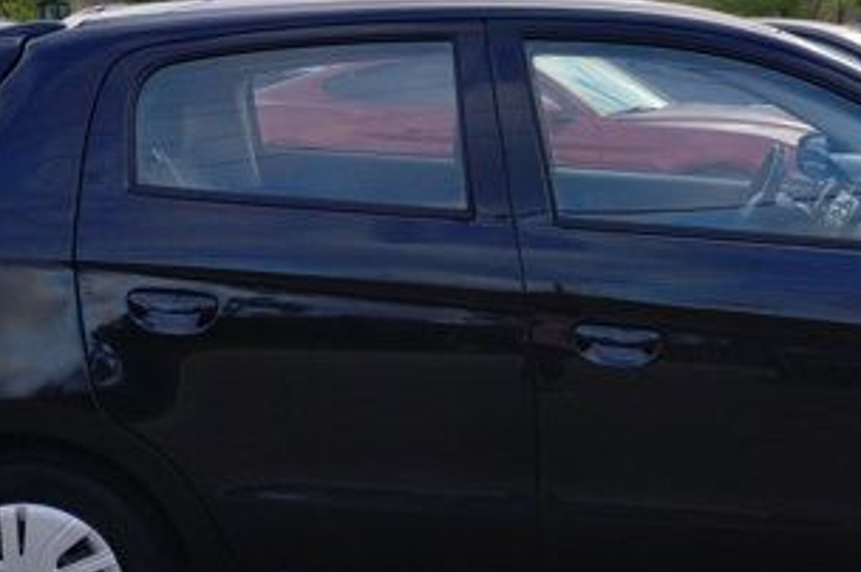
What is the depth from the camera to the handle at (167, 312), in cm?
278.5
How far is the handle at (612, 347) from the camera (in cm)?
284.6
